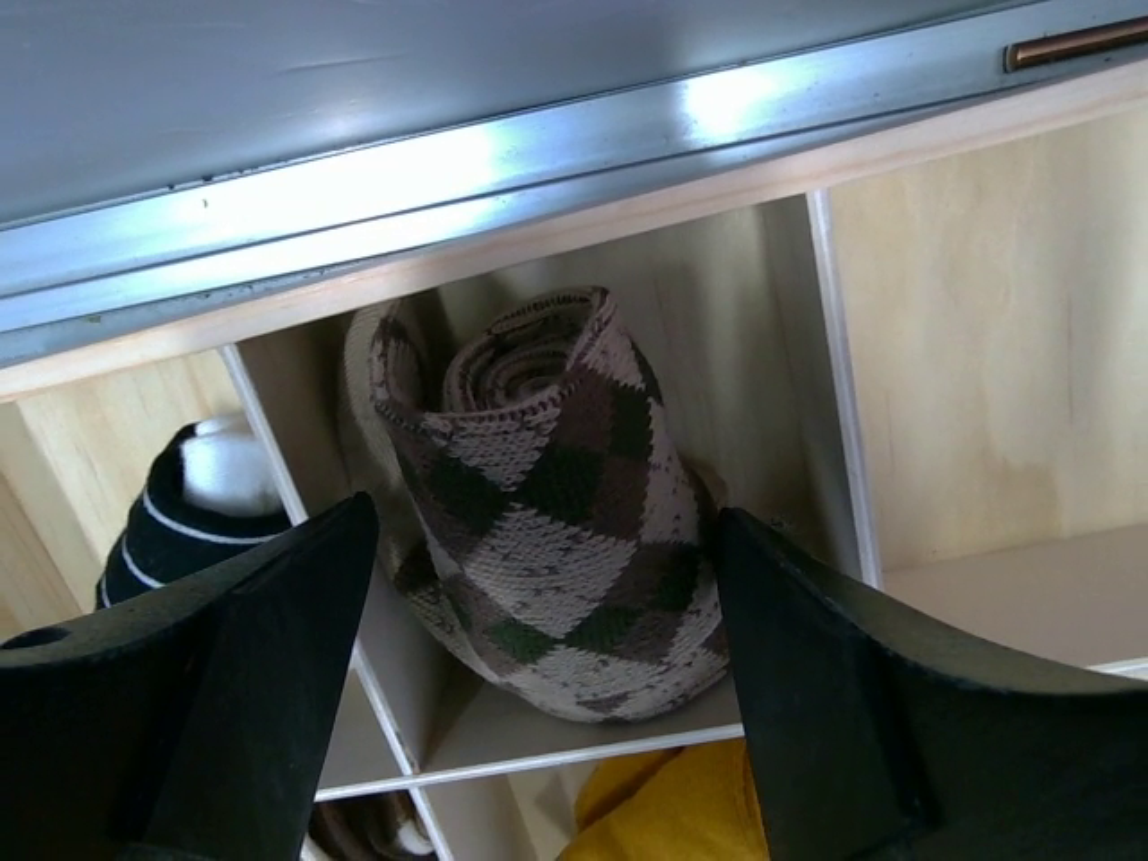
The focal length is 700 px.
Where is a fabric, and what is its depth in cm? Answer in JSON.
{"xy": [560, 573], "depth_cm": 12.5}
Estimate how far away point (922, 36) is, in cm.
18.7
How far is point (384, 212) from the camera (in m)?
0.207
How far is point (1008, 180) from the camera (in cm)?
14.9
